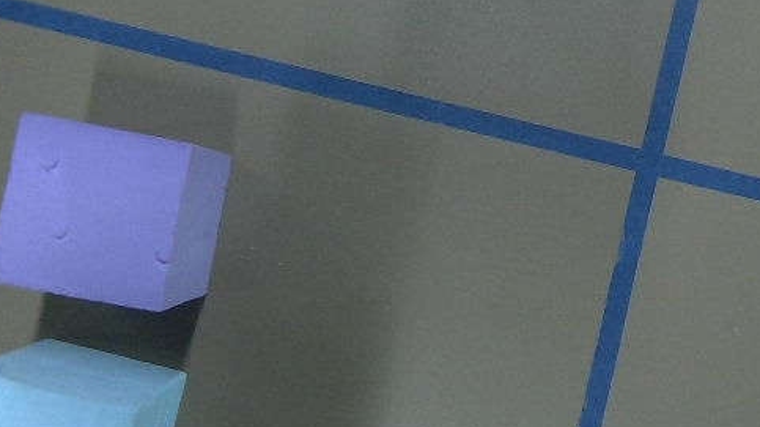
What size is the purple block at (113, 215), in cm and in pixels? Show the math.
Real span ≈ 8.0 cm
Edge pixels: (6, 195), (216, 236)
Span in pixels = √((216 - 6)² + (236 - 195)²) = 214 px
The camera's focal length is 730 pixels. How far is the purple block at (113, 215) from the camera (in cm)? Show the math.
Distance = focal length · real span / span in pixels = 730 · 8.0 / 214 = 27.3 cm
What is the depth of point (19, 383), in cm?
24.7
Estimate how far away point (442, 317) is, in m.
0.321
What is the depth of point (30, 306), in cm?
31.4
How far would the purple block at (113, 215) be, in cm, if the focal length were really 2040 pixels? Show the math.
Distance = focal length · real span / span in pixels = 2040 · 8.0 / 214 = 76.3 cm
